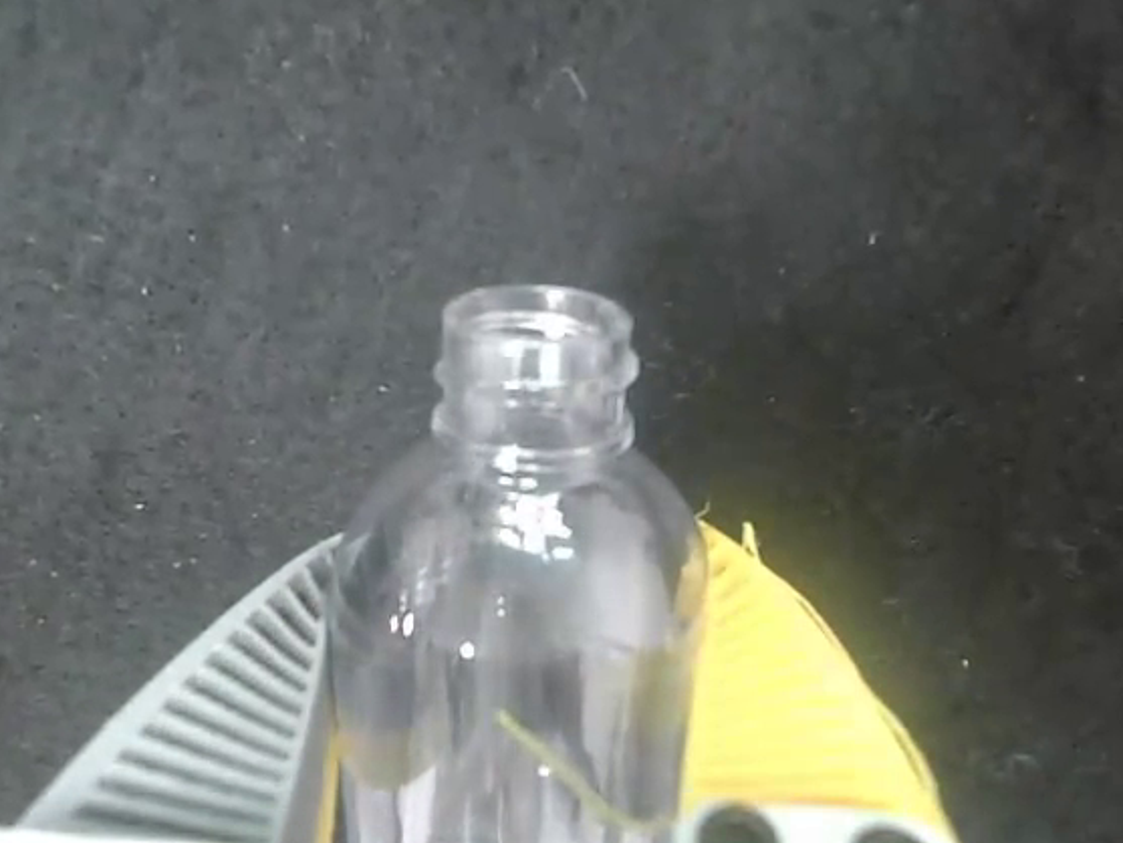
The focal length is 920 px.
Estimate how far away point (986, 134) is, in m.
0.12
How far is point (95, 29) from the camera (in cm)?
12.2
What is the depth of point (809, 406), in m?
0.14
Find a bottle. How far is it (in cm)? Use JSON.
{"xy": [517, 614], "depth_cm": 9.7}
